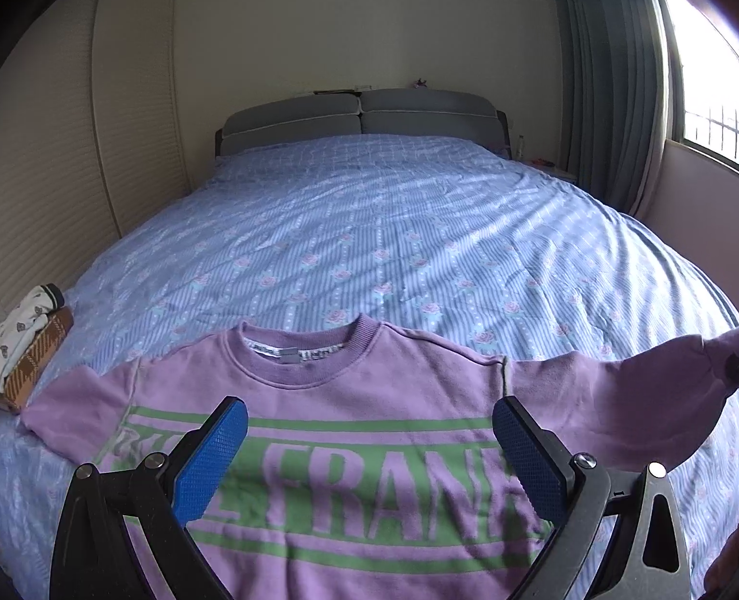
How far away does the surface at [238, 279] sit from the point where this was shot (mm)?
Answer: The camera is separated from the surface at [238, 279] by 384 mm.
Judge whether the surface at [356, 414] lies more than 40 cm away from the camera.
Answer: no
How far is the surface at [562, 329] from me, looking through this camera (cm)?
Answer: The depth of the surface at [562, 329] is 28.9 cm.
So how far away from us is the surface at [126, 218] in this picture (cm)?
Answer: Looking through the camera, the surface at [126, 218] is about 125.1 cm away.
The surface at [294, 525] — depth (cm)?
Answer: The distance from the camera to the surface at [294, 525] is 15.8 cm.
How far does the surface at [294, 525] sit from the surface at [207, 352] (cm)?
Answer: Going straight from the surface at [207, 352] to the surface at [294, 525] covers 19.6 cm.
